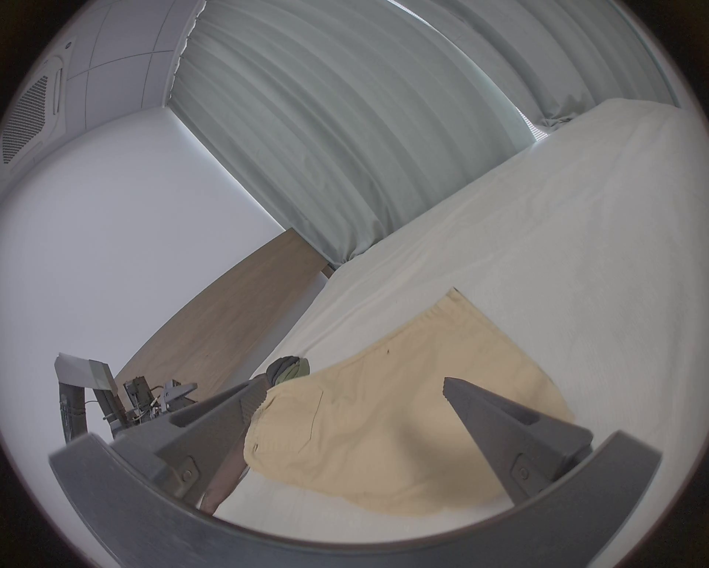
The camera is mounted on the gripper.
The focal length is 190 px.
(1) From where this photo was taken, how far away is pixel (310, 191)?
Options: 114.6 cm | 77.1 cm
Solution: 114.6 cm
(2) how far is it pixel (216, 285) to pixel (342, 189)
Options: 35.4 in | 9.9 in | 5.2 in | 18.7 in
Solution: 35.4 in
